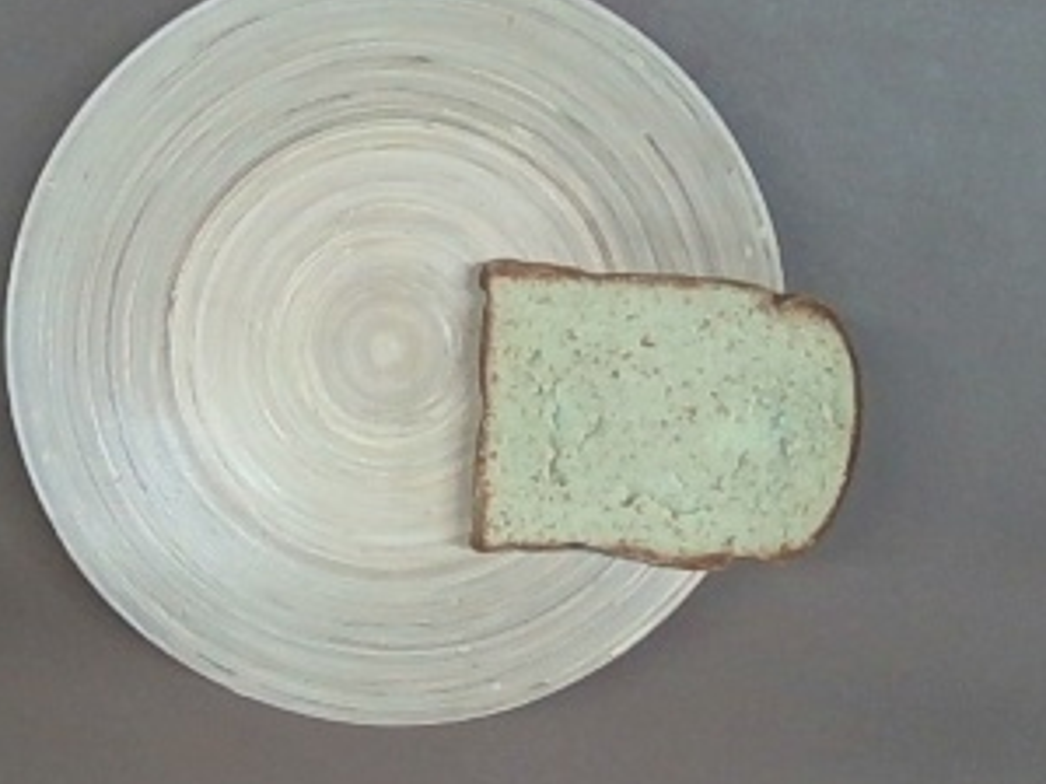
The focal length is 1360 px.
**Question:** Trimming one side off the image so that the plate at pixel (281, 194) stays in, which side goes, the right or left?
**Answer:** right

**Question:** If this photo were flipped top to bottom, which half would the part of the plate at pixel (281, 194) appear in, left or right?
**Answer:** left

